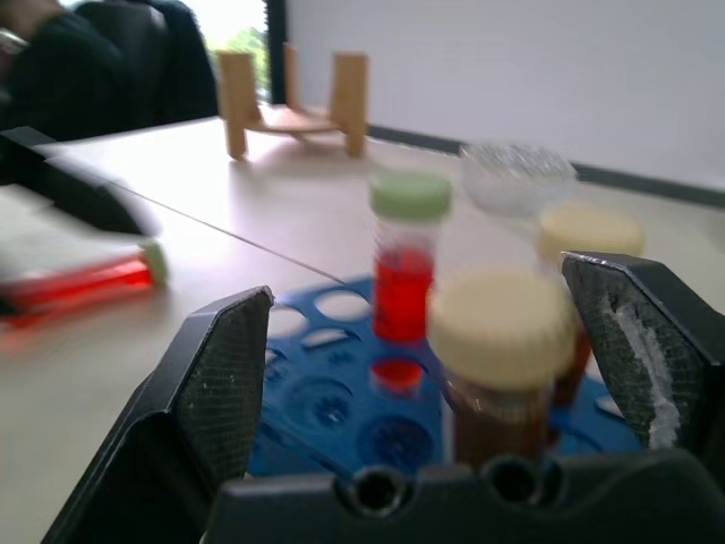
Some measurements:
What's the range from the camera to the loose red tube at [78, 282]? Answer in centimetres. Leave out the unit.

27.8

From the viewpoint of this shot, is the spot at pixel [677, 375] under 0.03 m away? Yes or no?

No

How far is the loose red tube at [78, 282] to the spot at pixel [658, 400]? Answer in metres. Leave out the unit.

0.305

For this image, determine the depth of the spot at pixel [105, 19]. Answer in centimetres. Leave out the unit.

92.2

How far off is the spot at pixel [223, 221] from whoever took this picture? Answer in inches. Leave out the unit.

16.3

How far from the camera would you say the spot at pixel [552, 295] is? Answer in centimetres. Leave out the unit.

10.0

